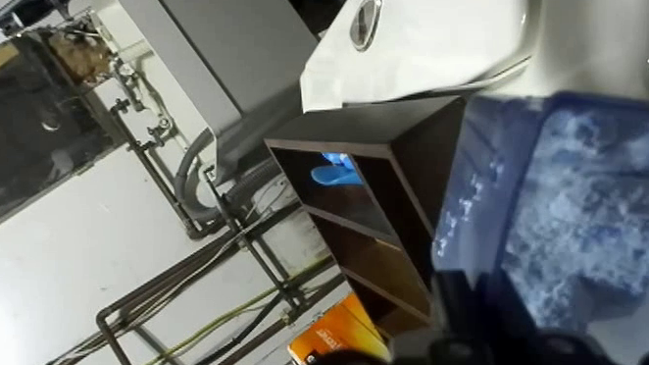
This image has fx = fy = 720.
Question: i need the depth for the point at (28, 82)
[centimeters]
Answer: about 280.8 cm

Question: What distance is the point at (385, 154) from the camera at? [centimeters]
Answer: about 39.0 cm

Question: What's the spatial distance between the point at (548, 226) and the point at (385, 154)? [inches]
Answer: about 9.4 in

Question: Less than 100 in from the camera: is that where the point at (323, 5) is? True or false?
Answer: true

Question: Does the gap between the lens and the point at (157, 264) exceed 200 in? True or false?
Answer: false

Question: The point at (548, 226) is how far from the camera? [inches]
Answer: about 6.1 in

